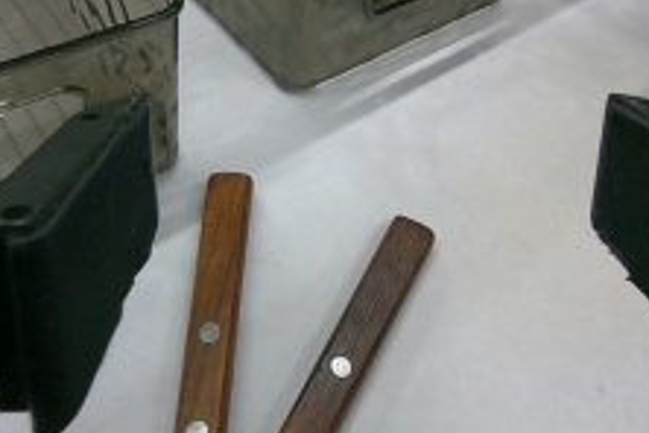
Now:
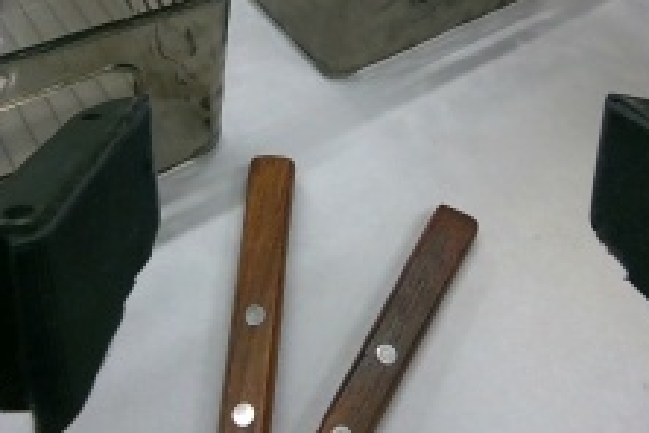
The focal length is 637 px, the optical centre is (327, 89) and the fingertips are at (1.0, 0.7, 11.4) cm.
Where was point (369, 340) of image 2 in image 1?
[324, 354]
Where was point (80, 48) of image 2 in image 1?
[33, 69]
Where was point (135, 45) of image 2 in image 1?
[86, 66]
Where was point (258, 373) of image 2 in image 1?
[212, 391]
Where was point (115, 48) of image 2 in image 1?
[66, 69]
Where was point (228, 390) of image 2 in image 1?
[182, 409]
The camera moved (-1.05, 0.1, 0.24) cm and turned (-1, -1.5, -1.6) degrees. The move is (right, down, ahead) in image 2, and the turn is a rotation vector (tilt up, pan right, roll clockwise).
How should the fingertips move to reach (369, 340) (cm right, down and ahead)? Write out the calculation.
Match in image 1: (324, 354)
Lens distortion: small
Without the rotation = (324, 354) rotated by (1, 1.5, 1.6) degrees = (333, 341)
Parallax in x = 333 - 369 = -36 px
Pixels from centre = 333 - 327 = 6 px
Depth = (focal length * move right - pixels from centre * move ahead) / parallax = (637 * (-1.05) - 6 * 0.24) / (-36) = (-668.85 - 1.44) / (-36) = -670.29 / (-36) = 18.6 cm
Right of the camera = (x - centre x) * depth / focal length = (369 - 327) * 18.6 / 637 = 1.2 cm
Down from the camera = (y - centre y) * depth / focal length = (340 - 89) * 18.6 / 637 = 7.3 cm
From the fingertips = (right, down, depth) - fingertips = (1.2, 7.3, 18.6) - (1.0, 0.7, 11.4) = (0.2, 6.6, 7.2) cm
Between the fingers? no
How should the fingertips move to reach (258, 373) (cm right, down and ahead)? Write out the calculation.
Match in image 1: (212, 391)
Lens distortion: small
Without the rotation = (212, 391) rotated by (1, 1.5, 1.6) degrees = (222, 373)
Parallax in x = 222 - 258 = -36 px
Pixels from centre = 222 - 327 = -105 px
Depth = (focal length * move right - pixels from centre * move ahead) / parallax = (637 * (-1.05) - (-105) * 0.24) / (-36) = (-668.85 - (-25.2)) / (-36) = -643.65 / (-36) = 17.9 cm
Right of the camera = (x - centre x) * depth / focal length = (258 - 327) * 17.9 / 637 = -1.9 cm
Down from the camera = (y - centre y) * depth / focal length = (373 - 89) * 17.9 / 637 = 8.0 cm
From the fingertips = (right, down, depth) - fingertips = (-1.9, 8.0, 17.9) - (1.0, 0.7, 11.4) = (-2.9, 7.3, 6.5) cm
Between the fingers? no
